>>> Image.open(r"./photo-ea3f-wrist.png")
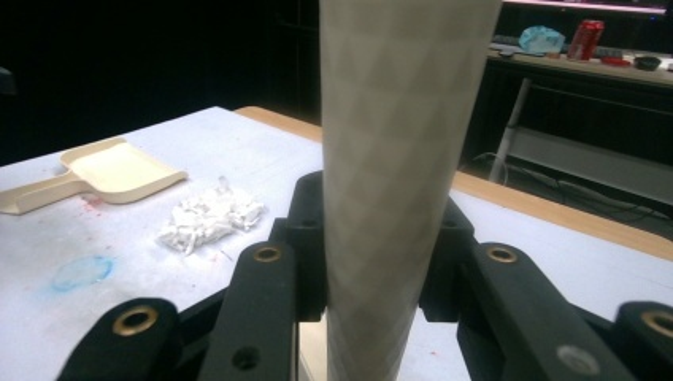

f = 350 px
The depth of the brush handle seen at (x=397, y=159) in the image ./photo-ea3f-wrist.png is 54 millimetres.
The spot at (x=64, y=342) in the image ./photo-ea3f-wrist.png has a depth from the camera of 266 millimetres.
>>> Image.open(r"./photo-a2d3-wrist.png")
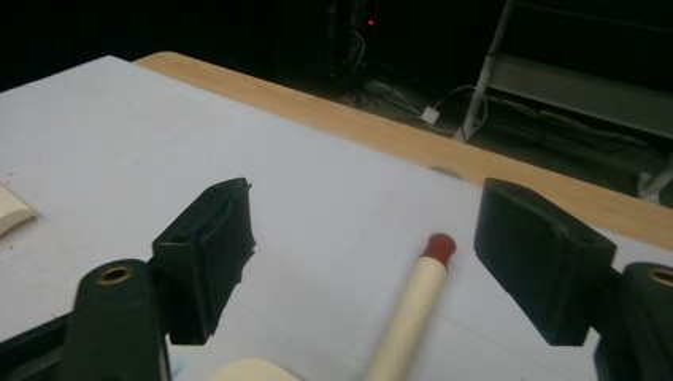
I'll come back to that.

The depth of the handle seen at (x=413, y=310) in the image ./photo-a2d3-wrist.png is 218 millimetres.
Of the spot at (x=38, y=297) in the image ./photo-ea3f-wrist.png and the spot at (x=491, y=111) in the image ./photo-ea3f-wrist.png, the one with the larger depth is the spot at (x=491, y=111) in the image ./photo-ea3f-wrist.png.
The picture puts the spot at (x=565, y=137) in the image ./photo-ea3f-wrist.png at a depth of 1474 millimetres.
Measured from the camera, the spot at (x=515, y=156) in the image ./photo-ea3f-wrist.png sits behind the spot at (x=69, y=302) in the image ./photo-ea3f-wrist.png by 1329 millimetres.
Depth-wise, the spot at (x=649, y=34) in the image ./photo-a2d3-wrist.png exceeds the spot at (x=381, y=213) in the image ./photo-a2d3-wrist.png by 817 millimetres.
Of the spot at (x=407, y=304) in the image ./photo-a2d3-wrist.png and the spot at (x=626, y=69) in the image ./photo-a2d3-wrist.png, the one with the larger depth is the spot at (x=626, y=69) in the image ./photo-a2d3-wrist.png.
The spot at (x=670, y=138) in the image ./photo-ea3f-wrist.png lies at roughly 1269 millimetres from the camera.
